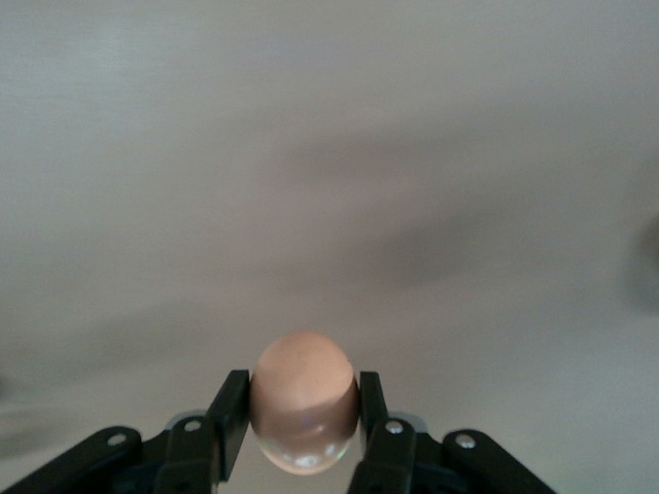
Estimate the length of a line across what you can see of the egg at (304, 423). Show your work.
Real size ≈ 5.4 cm
Endpoints: (304, 331), (304, 473)
Size in the image = 473 − 331 = 142 px
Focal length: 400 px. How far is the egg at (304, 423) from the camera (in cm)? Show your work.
Distance from the camera = focal length × real size / size in the image = 400 × 5.4 / 142 = 15.2 cm
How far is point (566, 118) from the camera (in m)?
0.317
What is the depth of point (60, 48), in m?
0.256
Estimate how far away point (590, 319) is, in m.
0.389
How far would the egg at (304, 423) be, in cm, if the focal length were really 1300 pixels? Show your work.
Distance from the camera = focal length × real size / size in the image = 1300 × 5.4 / 142 = 49.4 cm
